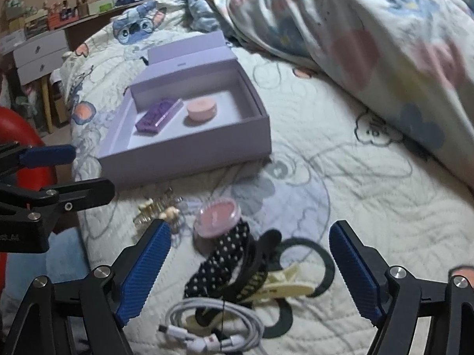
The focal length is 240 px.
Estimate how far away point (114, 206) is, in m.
0.27
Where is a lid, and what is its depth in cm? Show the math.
Location: (217, 216)
Opposite edges: (194, 229), (239, 206)
Size in pixels = sqrt((239 - 194)**2 + (229 - 206)**2) = 51 px
Real size ~ 5.2 cm
Depth = focal length * real size / size in pixels = 240 * 5.2 / 51 = 24.5 cm
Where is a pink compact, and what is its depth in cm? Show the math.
Location: (201, 110)
Opposite edges: (188, 113), (216, 105)
Size in pixels = sqrt((216 - 188)**2 + (113 - 105)**2) = 29 px
Real size ~ 4.7 cm
Depth = focal length * real size / size in pixels = 240 * 4.7 / 29 = 38.9 cm
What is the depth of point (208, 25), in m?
0.75
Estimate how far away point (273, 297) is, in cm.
19.1
